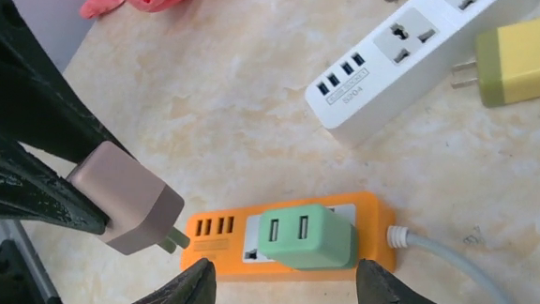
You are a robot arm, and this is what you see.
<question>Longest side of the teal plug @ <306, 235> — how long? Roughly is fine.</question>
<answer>54mm.</answer>
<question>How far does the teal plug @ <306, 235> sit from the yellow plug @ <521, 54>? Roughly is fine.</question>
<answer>158mm.</answer>
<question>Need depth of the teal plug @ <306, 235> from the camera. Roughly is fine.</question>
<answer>203mm.</answer>
